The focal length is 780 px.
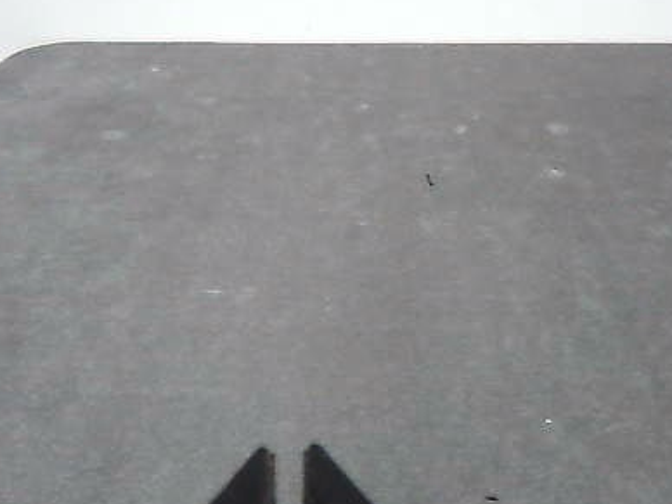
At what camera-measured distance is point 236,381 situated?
31.8 centimetres

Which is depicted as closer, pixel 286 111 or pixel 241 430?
pixel 241 430

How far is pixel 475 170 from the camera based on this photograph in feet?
1.631

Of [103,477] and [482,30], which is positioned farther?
[482,30]

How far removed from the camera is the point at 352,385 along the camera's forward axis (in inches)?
12.51

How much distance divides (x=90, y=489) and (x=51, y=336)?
96 millimetres

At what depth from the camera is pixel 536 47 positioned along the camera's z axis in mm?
711

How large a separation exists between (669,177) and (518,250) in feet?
0.453

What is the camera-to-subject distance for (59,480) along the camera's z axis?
0.270 meters

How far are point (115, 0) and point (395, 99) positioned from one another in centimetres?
28.1

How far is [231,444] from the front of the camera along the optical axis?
0.287 meters

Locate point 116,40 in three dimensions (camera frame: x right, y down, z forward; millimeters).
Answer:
(-201, -194, 721)

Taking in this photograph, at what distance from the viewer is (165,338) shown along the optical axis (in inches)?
13.44

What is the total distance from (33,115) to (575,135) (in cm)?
38.3

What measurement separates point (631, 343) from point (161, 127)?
0.347 meters

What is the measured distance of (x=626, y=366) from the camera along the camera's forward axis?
333 millimetres

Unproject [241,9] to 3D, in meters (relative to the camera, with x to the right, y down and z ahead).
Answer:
(-0.084, -0.216, 0.706)

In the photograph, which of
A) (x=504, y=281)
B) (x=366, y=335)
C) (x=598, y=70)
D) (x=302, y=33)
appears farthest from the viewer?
(x=302, y=33)

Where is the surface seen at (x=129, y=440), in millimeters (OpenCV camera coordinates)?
(-77, 70, 287)

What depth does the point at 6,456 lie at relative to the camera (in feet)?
0.914

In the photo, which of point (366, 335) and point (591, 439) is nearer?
point (591, 439)

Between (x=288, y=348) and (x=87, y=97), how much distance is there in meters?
0.355

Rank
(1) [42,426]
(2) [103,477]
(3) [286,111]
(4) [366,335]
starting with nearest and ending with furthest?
1. (2) [103,477]
2. (1) [42,426]
3. (4) [366,335]
4. (3) [286,111]
